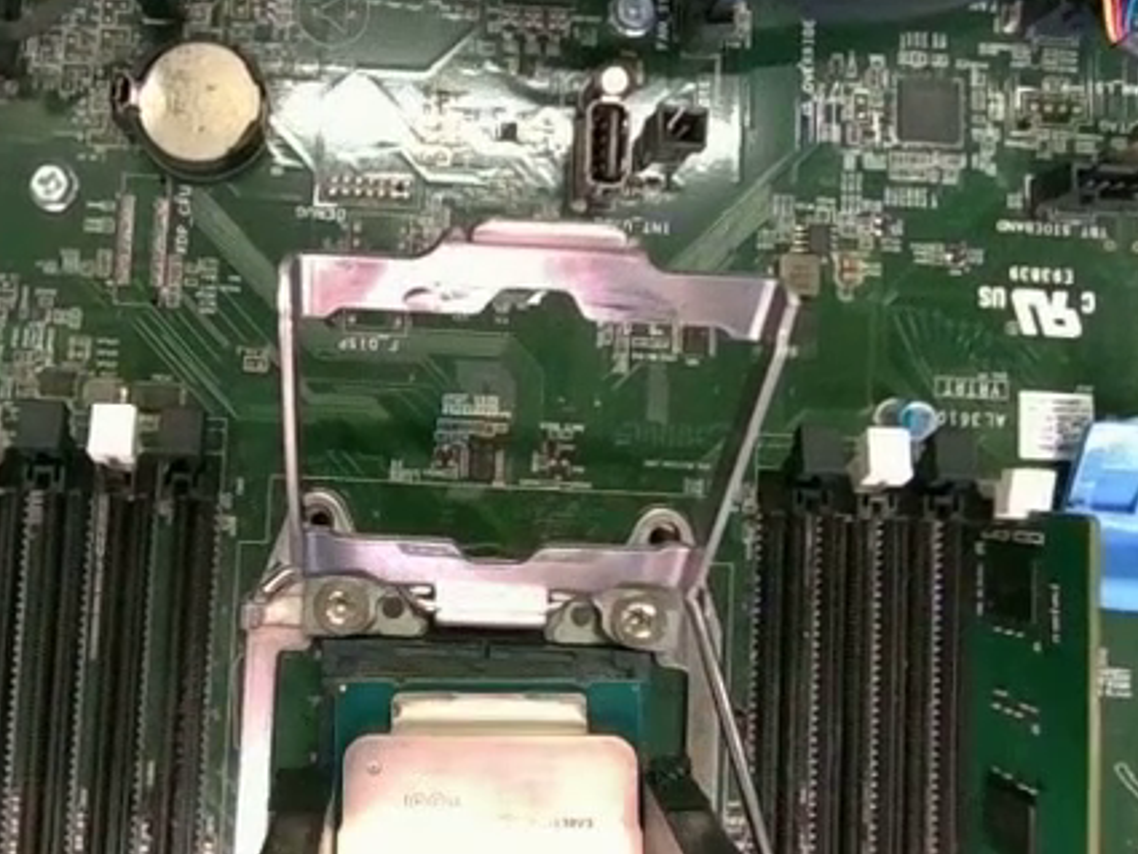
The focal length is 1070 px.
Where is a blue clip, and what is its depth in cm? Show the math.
Pixel: (1131, 456)
Edges: (1117, 608), (1130, 421)
Apparent size = √((1130 - 1117)² + (608 - 421)²) = 187 px
Physical size ≈ 3.0 cm
Distance = focal length · physical size / apparent size = 1070 · 3.0 / 187 = 17.2 cm
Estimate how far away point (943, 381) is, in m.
0.176
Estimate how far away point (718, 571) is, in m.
0.171
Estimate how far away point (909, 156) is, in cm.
18.0
